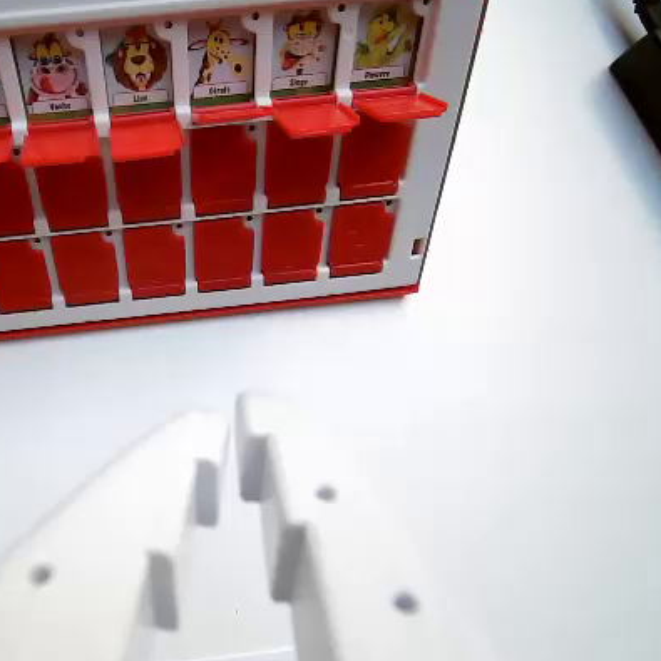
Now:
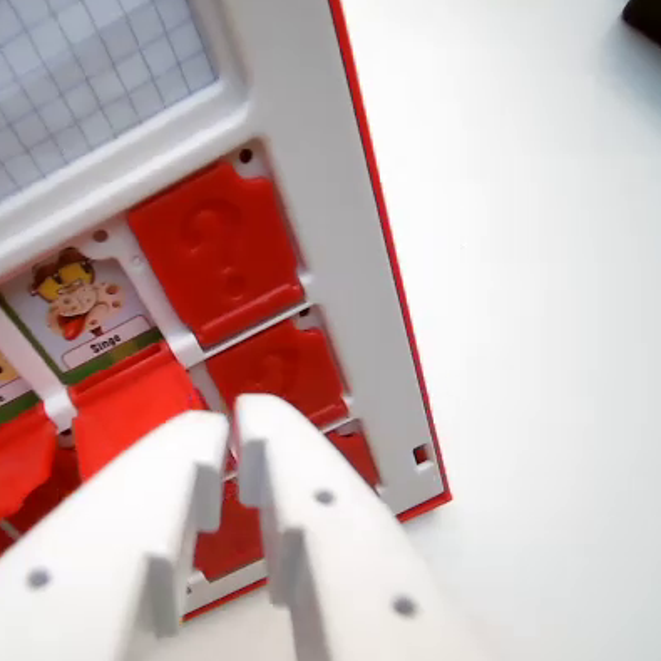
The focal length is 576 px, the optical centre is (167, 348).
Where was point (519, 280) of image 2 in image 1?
[497, 191]
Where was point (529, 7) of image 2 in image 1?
[563, 38]
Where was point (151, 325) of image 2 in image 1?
[327, 82]
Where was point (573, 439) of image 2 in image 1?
[493, 286]
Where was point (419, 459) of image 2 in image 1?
[414, 250]
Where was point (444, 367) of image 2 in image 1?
[436, 224]
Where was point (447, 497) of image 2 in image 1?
[415, 289]
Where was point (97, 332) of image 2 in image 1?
[299, 72]
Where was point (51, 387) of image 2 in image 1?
[264, 91]
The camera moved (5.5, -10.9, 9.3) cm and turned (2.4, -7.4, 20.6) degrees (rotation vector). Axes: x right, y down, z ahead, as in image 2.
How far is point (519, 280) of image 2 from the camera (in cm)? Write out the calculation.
In image 1: (497, 191)
Lens distortion: small
With the camera's turn undone = (497, 191) rotated by (-2.4, 7.4, -20.6) degrees = (516, 79)
Parallax in y = 79 − 280 = -201 px
Pixels from centre = 79 − 348 = -269 px
Depth = (focal length × move down − pixels from centre × move ahead) ÷ parallax = (576 × (-10.9) − (-269) × 9.3) ÷ (-201) = (-6278.4 − (-2501.7)) ÷ (-201) = -3776.7 ÷ (-201) = 18.8 cm
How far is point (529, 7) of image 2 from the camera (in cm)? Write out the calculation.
In image 1: (563, 38)
Lens distortion: small
With the camera's turn undone = (563, 38) rotated by (-2.4, 7.4, -20.6) degrees = (523, -97)
Parallax in y = -97 − 7 = -104 px
Pixels from centre = -97 − 348 = -445 px
Depth = (focal length × move down − pixels from centre × move ahead) ÷ parallax = (576 × (-10.9) − (-445) × 9.3) ÷ (-104) = (-6278.4 − (-4138.5)) ÷ (-104) = -2139.9 ÷ (-104) = 20.6 cm
